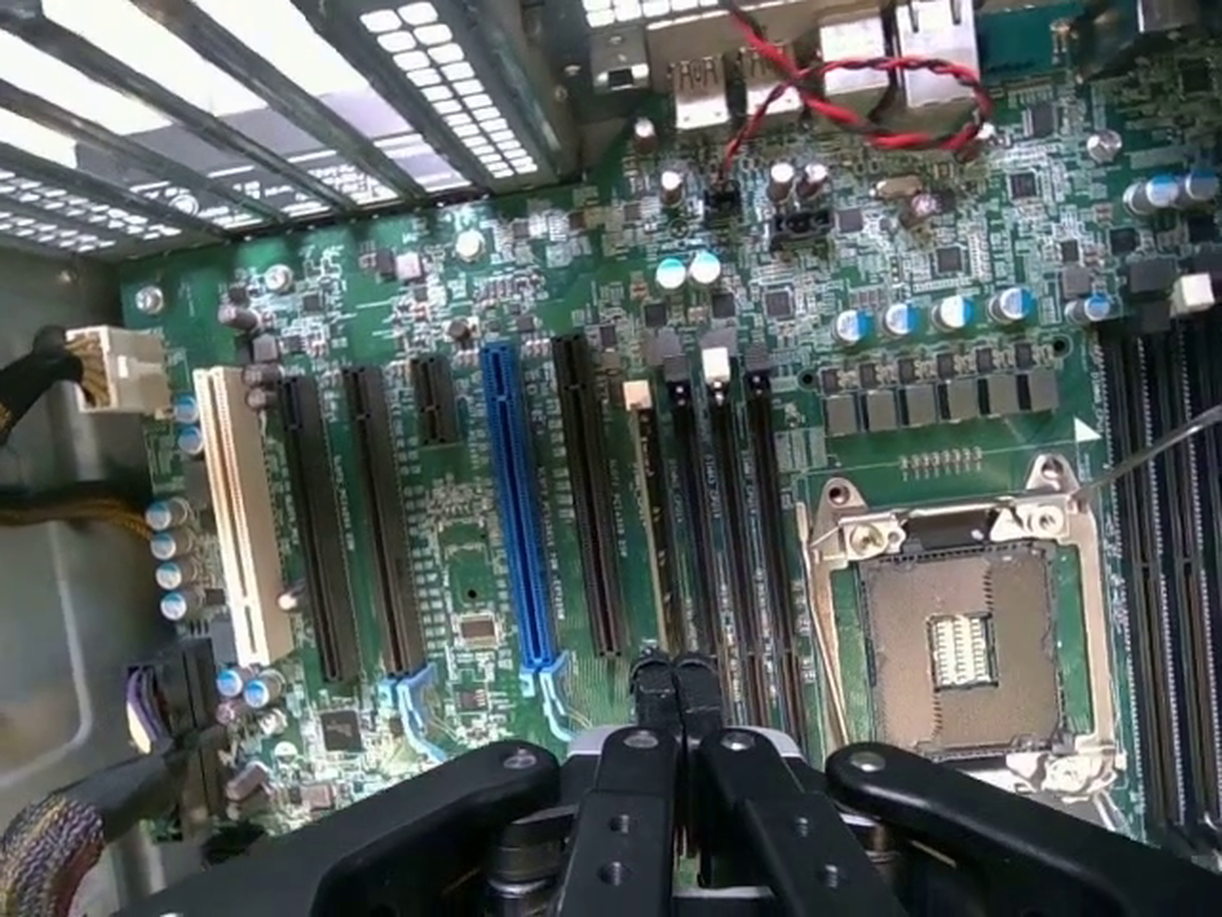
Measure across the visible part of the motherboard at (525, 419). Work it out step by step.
Real size ≈ 27.1 cm
Edge pixels: (166, 418), (1115, 422)
Size in pixels = √((1115 - 166)² + (422 - 418)²) = 949 px
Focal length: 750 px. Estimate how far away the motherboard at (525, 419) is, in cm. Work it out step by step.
Depth = focal length × real size / size in pixels = 750 × 27.1 / 949 = 21.4 cm
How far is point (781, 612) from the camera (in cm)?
20.9
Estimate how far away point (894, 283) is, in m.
0.20
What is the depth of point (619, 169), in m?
0.21
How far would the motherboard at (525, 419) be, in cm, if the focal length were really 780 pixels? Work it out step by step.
Depth = focal length × real size / size in pixels = 780 × 27.1 / 949 = 22.3 cm
